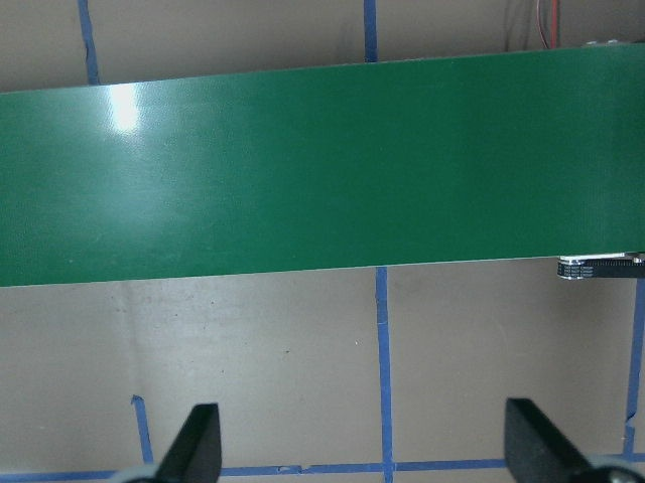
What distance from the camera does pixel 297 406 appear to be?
1.533 ft

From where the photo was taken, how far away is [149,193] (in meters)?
0.353

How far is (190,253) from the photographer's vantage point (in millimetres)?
360

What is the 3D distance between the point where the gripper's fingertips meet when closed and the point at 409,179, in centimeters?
21.7

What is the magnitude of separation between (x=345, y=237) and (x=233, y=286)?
0.143 m

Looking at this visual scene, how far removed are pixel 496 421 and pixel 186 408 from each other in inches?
12.15

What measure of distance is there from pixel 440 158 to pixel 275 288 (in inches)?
7.72

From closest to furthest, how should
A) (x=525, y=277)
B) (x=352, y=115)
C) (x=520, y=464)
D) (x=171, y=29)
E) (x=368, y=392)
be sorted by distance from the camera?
(x=520, y=464)
(x=352, y=115)
(x=171, y=29)
(x=525, y=277)
(x=368, y=392)

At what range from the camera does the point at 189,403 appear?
18.55 inches

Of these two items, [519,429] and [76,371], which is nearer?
[519,429]

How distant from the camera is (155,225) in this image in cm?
35.7

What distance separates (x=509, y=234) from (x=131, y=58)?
34.5 centimetres

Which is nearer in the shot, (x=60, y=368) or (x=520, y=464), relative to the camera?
(x=520, y=464)

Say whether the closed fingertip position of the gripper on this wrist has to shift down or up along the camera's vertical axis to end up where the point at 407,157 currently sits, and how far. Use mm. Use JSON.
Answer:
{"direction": "up", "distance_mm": 119}

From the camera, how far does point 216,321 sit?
452 mm

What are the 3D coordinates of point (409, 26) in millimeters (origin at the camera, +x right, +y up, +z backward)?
(71, 179, -390)

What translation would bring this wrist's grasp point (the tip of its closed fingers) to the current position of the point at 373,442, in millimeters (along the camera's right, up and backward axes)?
(37, -145, -312)

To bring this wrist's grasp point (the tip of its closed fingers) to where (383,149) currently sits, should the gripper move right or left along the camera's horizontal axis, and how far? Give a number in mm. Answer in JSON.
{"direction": "right", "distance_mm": 31}

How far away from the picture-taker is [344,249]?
0.355 metres

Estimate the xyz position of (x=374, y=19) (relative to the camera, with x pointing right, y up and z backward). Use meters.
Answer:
(0.041, 0.185, -0.390)

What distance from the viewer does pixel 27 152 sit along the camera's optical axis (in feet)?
1.152

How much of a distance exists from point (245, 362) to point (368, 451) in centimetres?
15.5

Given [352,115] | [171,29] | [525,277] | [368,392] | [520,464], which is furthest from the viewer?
[368,392]

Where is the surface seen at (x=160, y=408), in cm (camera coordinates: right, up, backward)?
(-16.6, -16.8, -47.3)

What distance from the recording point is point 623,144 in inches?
13.19

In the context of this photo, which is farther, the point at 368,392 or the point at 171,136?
the point at 368,392

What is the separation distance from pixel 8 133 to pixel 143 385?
262 mm
